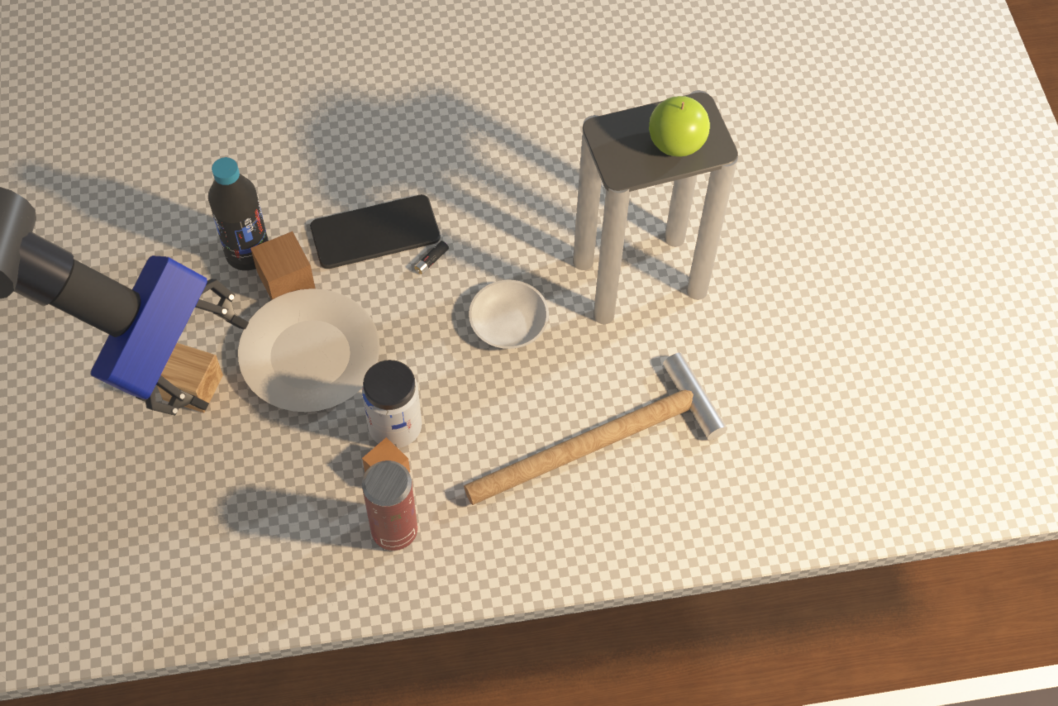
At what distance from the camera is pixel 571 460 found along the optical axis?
173.0 centimetres

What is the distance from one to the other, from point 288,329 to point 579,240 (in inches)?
14.63

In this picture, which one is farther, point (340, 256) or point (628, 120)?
point (340, 256)

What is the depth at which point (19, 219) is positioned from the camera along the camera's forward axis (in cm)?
128.5

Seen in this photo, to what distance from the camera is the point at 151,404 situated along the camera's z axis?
1.38 m

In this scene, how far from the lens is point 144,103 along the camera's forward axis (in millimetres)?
1992

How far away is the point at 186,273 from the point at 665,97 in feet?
2.82

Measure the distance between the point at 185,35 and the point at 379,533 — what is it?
0.81m

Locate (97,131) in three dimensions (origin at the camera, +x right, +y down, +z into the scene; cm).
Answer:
(-56.8, -29.2, 196.9)

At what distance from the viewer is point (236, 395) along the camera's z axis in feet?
5.84

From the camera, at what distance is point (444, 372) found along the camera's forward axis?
5.905 ft

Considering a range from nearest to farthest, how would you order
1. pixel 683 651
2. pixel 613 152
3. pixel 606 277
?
pixel 613 152 → pixel 606 277 → pixel 683 651

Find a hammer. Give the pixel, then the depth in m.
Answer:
[610, 433], 1.736 m

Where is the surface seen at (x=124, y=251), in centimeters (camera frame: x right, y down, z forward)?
(-50.8, -12.7, 187.7)

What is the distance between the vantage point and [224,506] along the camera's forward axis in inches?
67.34

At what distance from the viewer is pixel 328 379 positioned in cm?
178.8

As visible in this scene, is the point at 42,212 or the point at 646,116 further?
the point at 42,212

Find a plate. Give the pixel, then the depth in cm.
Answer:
(308, 350), 180.7 cm

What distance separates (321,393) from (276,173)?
0.34 meters
